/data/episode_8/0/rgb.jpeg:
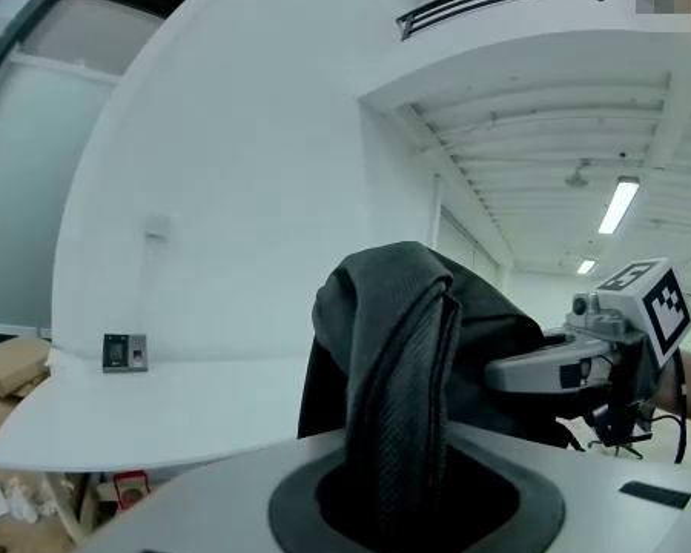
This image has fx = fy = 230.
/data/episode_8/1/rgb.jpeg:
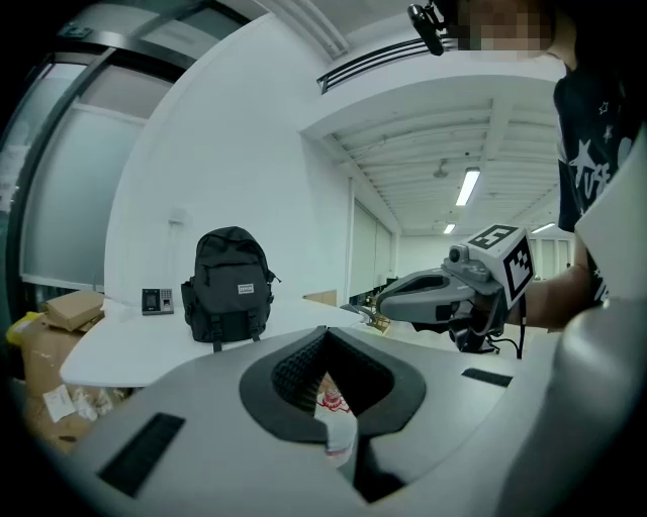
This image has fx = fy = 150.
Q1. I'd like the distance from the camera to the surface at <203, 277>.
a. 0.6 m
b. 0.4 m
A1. b.

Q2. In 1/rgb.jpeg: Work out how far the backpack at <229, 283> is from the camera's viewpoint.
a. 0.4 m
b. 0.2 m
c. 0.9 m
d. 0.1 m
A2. a.

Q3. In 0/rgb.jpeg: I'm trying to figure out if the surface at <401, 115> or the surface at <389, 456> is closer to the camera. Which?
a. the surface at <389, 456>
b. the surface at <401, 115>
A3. a.

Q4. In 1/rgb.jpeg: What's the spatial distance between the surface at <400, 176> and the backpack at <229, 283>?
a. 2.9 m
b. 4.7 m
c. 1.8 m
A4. a.

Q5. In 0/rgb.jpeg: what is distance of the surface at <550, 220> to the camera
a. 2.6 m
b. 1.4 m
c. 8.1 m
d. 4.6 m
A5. a.

